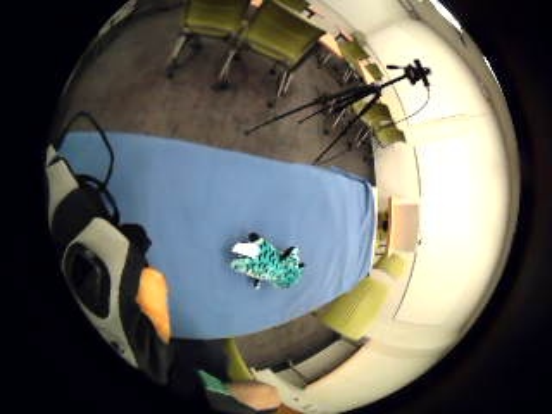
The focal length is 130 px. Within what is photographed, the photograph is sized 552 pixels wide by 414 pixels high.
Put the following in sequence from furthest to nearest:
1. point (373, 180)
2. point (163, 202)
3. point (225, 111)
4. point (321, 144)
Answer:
point (373, 180)
point (321, 144)
point (225, 111)
point (163, 202)

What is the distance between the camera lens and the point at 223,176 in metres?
0.225

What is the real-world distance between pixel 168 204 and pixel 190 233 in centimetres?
6.3

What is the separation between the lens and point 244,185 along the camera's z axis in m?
0.247

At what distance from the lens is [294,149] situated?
50.03 inches

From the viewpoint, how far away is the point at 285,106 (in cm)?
121.3

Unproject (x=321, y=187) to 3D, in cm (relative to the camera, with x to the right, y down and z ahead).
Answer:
(11.9, -3.5, 36.2)

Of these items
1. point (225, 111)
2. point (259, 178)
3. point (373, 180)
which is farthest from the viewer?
point (373, 180)

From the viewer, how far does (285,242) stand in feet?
0.961

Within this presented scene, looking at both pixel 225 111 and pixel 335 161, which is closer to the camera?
pixel 225 111

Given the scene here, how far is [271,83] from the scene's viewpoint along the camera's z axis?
112.0cm

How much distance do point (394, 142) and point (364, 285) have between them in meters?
2.091

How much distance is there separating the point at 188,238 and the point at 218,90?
1.278 m

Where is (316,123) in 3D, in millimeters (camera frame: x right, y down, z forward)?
(456, -956, 1458)

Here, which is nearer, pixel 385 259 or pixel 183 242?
pixel 183 242

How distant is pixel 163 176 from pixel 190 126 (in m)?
0.916

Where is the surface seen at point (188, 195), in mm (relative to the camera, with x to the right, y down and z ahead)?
(-155, -6, 193)

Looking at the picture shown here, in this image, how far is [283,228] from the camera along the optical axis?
292 mm

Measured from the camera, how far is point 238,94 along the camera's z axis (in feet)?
3.119

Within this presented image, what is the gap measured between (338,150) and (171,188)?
1.947m

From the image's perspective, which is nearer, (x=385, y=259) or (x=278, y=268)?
(x=278, y=268)

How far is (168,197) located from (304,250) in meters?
0.322

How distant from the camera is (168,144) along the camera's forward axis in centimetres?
16.9
